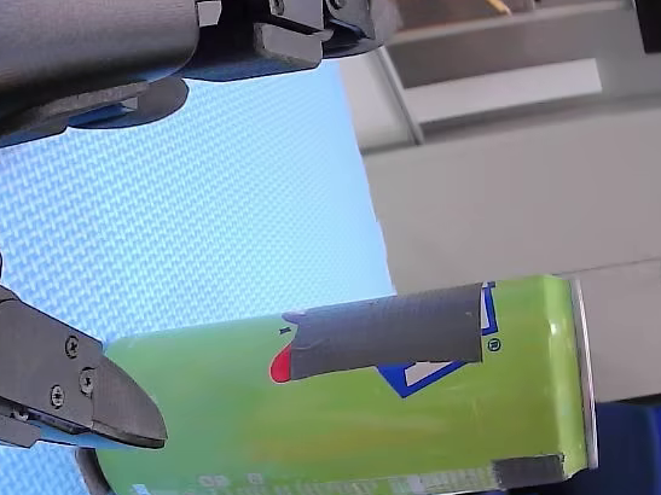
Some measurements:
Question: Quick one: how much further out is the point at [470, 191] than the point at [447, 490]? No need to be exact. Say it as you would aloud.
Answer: two hundred fifteen centimetres

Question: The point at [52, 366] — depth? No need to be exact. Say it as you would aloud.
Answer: eleven centimetres

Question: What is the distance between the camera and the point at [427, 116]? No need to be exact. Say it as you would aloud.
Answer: two hundred fifty-one centimetres

